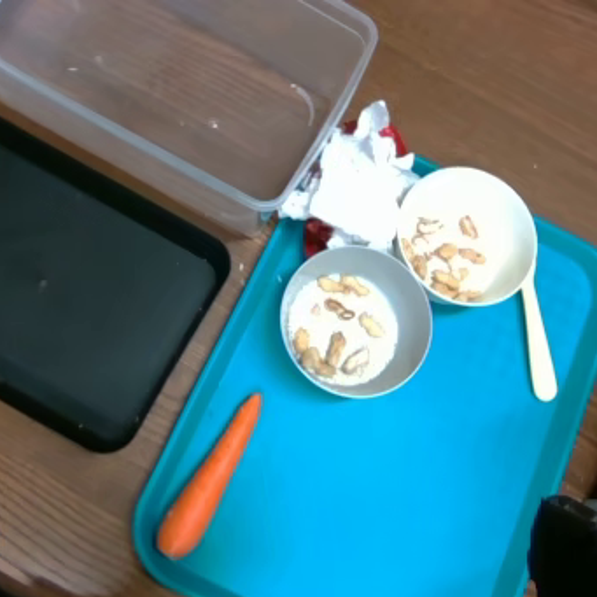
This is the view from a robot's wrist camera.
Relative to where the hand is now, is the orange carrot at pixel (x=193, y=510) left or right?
Left.
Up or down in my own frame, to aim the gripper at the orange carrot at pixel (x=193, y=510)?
Down.
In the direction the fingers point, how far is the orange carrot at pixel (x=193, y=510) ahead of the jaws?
~24.2 cm.
